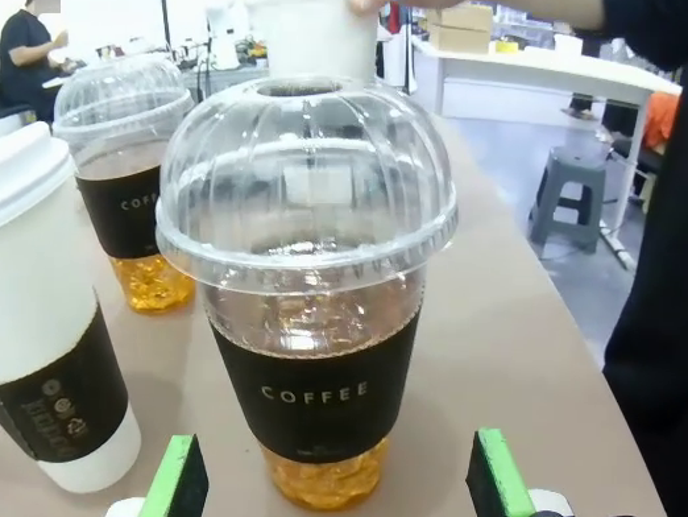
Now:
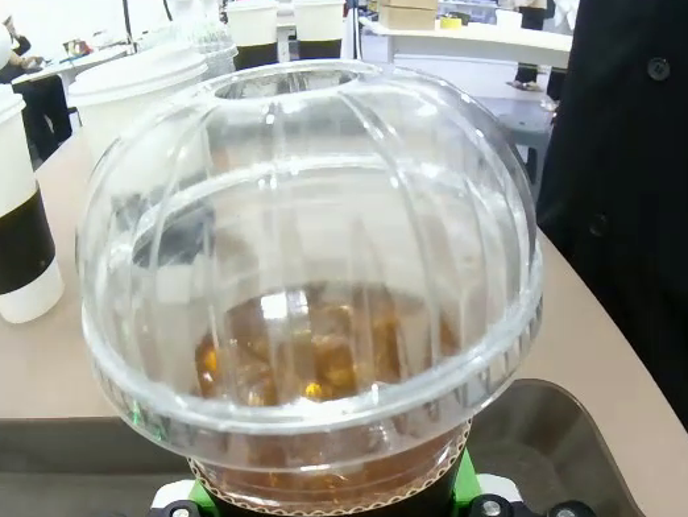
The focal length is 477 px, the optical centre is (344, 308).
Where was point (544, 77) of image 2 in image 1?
[600, 106]
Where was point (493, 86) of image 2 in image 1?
[545, 113]
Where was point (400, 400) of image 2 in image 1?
moved
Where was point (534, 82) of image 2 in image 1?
[589, 110]
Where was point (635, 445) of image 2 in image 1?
out of view
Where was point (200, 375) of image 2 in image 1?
moved
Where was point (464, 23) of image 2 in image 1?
[521, 47]
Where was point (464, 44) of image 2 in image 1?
[517, 70]
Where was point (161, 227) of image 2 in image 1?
moved
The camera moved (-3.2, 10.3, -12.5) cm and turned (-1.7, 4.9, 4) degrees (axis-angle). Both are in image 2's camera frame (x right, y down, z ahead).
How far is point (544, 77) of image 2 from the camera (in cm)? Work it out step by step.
Same point in image 1: (600, 106)
Lens distortion: too large to triangulate
Depth by eye ≈ 443.2 cm
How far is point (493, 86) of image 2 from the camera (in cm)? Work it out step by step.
Same point in image 1: (545, 113)
Lens distortion: too large to triangulate
Depth by eye ≈ 428.0 cm
